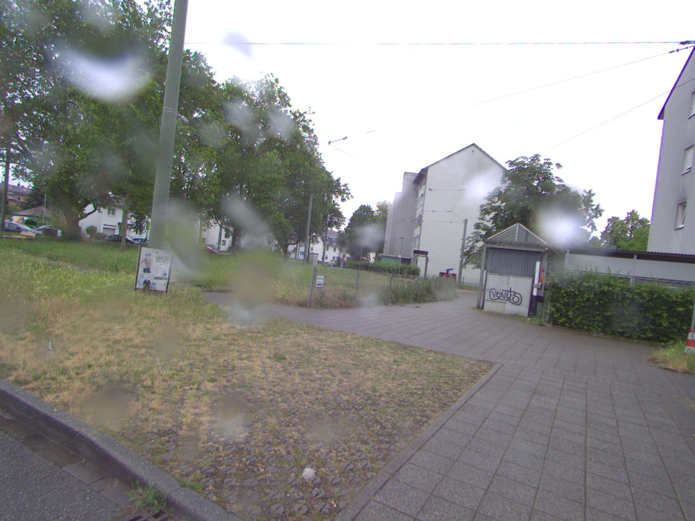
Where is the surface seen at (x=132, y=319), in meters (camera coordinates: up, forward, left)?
(-0.96, 7.17, 3.64)

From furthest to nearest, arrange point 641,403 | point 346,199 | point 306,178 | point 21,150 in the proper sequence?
point 346,199 > point 306,178 > point 21,150 > point 641,403

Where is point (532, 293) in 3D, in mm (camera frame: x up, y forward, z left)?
(-1140, 15491, -6655)

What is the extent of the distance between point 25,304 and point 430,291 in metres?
16.1

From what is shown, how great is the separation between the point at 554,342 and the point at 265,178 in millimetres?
25897

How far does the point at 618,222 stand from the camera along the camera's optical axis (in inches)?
2821

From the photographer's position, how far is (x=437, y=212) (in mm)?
55007

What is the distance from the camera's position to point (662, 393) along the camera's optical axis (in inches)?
245

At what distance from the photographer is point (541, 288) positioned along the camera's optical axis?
1318 cm

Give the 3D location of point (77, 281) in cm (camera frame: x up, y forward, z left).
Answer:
(-42, 885, 561)

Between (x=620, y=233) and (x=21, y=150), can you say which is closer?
(x=21, y=150)

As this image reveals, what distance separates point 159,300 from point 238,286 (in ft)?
24.3

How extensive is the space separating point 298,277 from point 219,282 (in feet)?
16.1

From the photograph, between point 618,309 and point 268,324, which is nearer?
point 268,324

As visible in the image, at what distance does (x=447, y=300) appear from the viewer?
2139 centimetres

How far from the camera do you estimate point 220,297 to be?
12.1 metres

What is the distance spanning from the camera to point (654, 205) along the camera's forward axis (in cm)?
2413

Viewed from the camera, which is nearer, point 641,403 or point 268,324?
point 641,403

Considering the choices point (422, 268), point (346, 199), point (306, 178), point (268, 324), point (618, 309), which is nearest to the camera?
point (268, 324)

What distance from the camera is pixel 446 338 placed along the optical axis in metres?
8.97

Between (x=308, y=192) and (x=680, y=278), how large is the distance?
35.7 m

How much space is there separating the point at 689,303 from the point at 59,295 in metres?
14.2

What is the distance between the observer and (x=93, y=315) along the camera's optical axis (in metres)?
6.94
